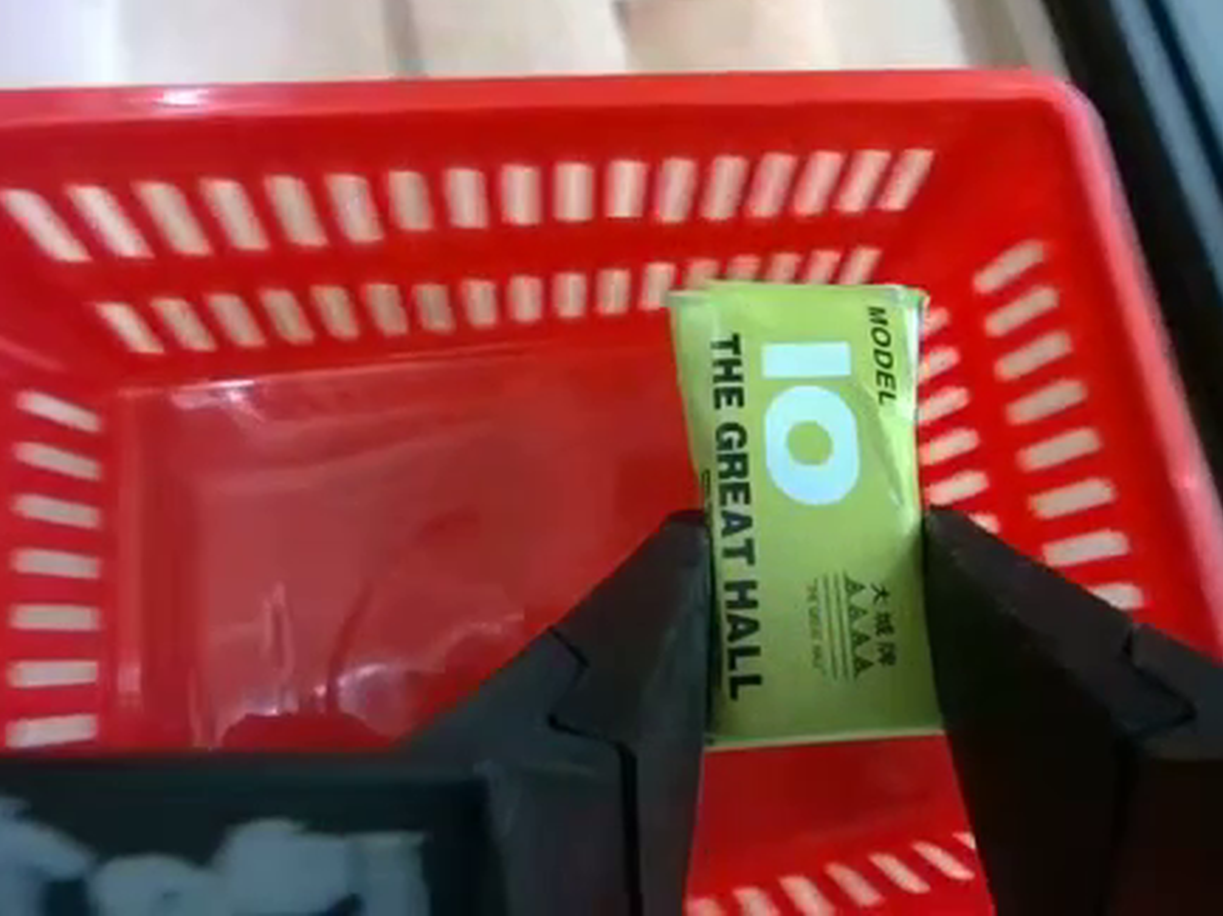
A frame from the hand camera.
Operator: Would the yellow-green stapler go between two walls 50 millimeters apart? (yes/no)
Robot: Yes
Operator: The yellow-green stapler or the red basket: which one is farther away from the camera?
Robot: red basket
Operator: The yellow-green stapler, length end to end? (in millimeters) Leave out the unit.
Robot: 53
